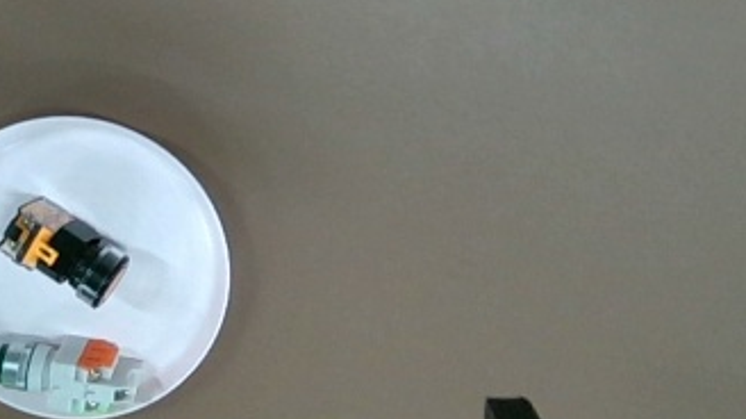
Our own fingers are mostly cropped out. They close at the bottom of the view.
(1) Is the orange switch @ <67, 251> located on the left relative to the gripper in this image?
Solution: yes
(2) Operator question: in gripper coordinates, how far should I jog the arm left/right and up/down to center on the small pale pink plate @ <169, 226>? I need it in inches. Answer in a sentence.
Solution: It's 2.1 in left and 2.2 in down in the gripper's frame.
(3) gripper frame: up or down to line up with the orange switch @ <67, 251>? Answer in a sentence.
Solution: To aim directly at the orange switch @ <67, 251>, the end effector must shift, in its own frame, down.
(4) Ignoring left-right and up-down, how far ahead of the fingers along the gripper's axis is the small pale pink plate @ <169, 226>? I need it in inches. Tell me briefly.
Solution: Around 13.8 in forward.
